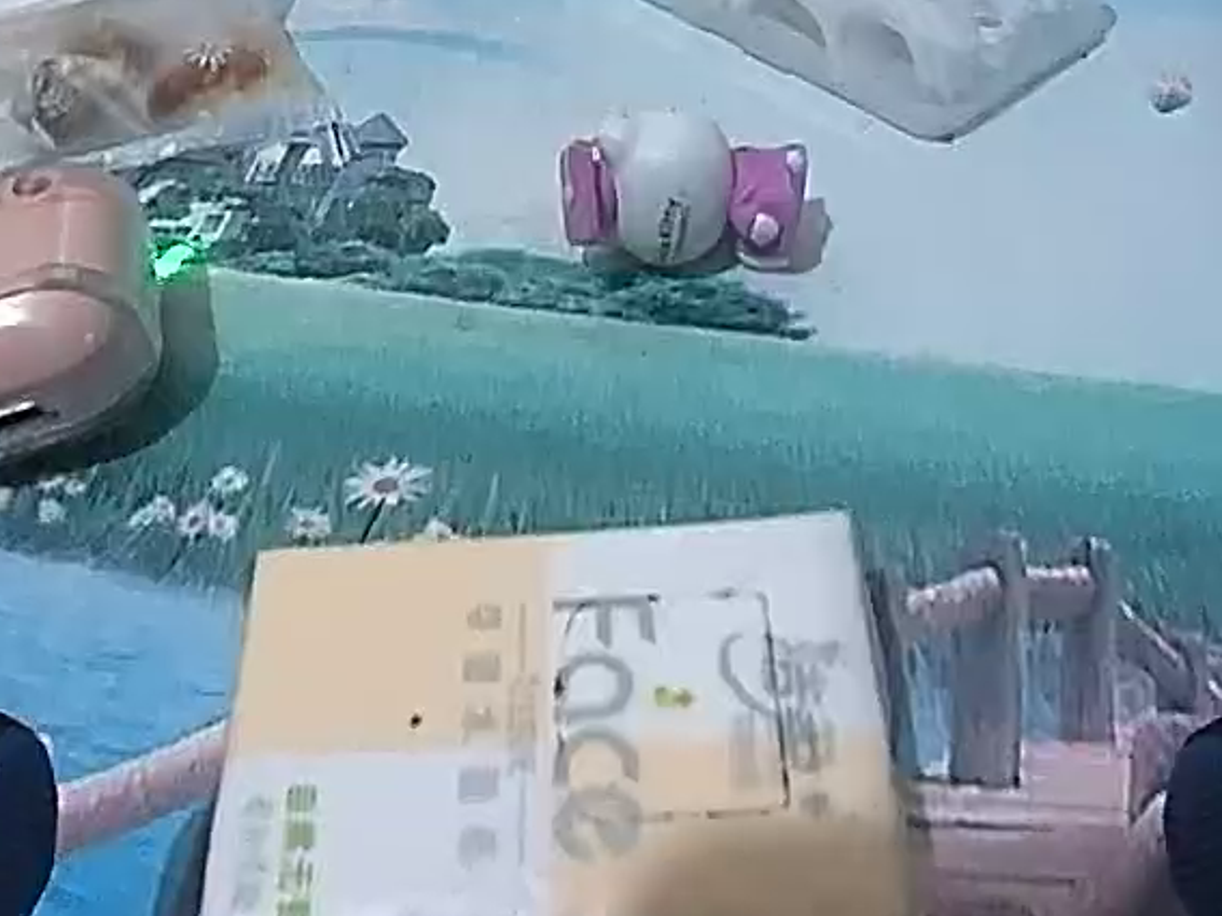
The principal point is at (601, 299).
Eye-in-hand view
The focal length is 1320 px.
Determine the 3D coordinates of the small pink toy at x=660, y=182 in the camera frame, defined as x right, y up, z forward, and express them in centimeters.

(0.7, 2.0, 17.9)

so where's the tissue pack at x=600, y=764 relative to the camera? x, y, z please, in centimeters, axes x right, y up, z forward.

(-0.1, -3.8, 11.3)

